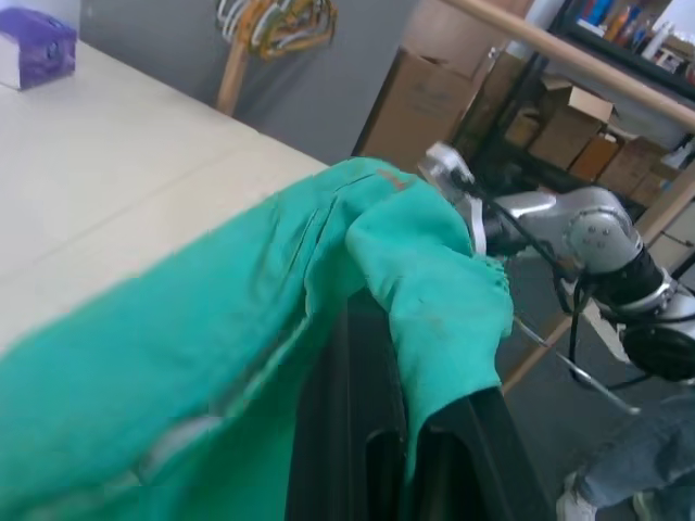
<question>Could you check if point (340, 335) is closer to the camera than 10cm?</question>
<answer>yes</answer>
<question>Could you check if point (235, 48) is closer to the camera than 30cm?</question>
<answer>no</answer>
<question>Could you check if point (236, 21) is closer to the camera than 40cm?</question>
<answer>no</answer>
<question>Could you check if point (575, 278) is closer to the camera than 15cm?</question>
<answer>no</answer>
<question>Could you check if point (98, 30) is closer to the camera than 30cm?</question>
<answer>no</answer>
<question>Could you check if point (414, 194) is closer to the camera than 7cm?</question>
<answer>no</answer>
